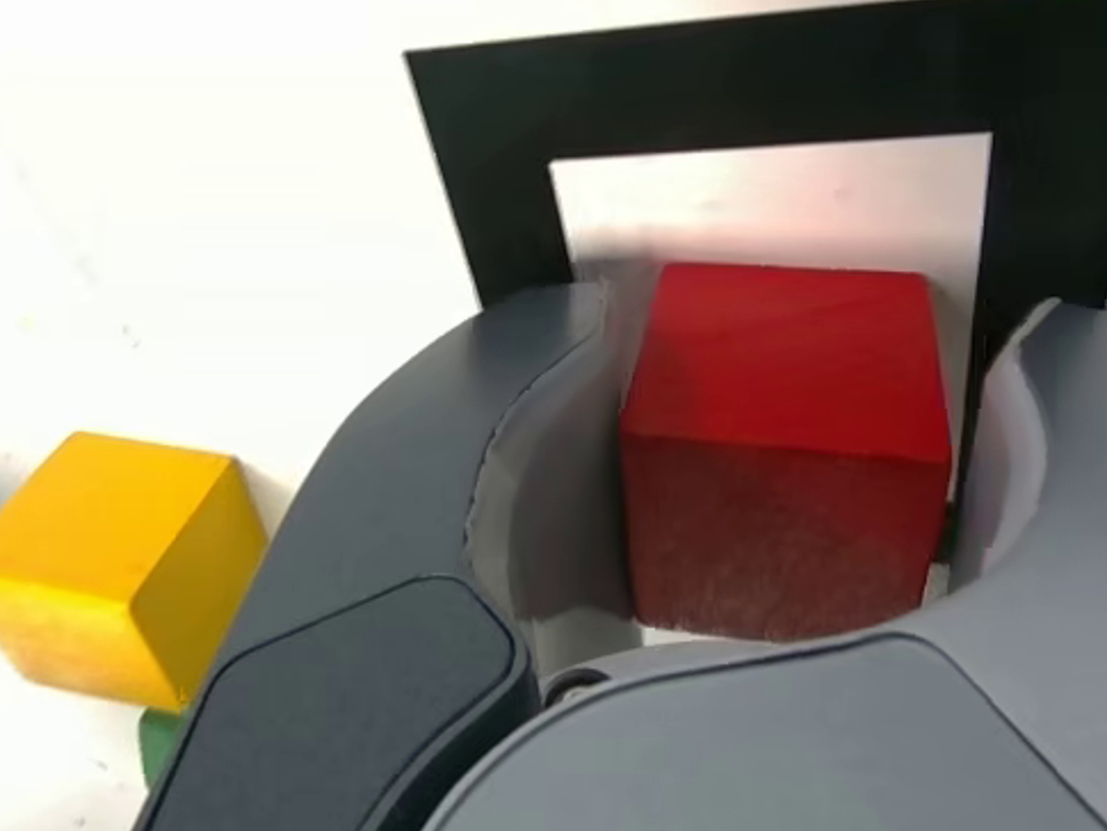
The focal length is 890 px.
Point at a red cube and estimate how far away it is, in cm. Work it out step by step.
Location: (784, 428)
Endpoints: (621, 452), (950, 452)
Apparent span = 950 - 621 = 329 px
True span ≈ 3.9 cm
Depth = focal length · true span / apparent span = 890 · 3.9 / 329 = 10.6 cm
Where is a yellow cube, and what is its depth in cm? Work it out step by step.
Location: (108, 576)
Endpoints: (46, 683), (162, 445)
Apparent span = √((162 - 46)² + (683 - 445)²) = 265 px
True span ≈ 5.5 cm
Depth = focal length · true span / apparent span = 890 · 5.5 / 265 = 18.5 cm
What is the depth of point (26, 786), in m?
0.36
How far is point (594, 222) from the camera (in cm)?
13.7
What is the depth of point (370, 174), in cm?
14.0
